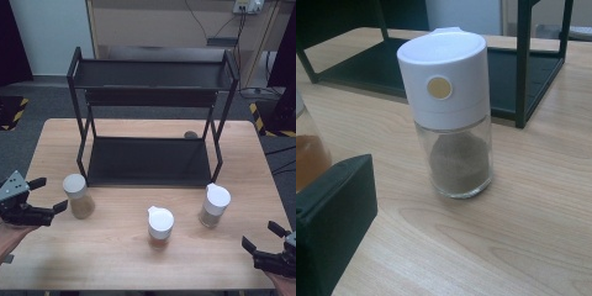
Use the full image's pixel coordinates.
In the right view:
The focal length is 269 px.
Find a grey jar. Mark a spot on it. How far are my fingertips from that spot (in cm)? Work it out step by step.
Where the fingertips would meet: at (489, 164), depth ~ 11.2 cm
Grey jar: at (454, 117), depth ~ 18.2 cm
Forward = object depth - fingertip depth = 18.2 - 11.2 = 7.0 cm
Right of the fingertips ~ -1.8 cm
Down from the fingertips ~ -2.7 cm
Total distance = sqrt(forward**2 + right**2 + down**2) = sqrt(7.0**2 + (-1.8)**2 + (-2.7)**2) = 7.7 cm
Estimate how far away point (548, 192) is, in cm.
24.2
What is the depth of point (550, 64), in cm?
43.4
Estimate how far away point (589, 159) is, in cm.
27.0
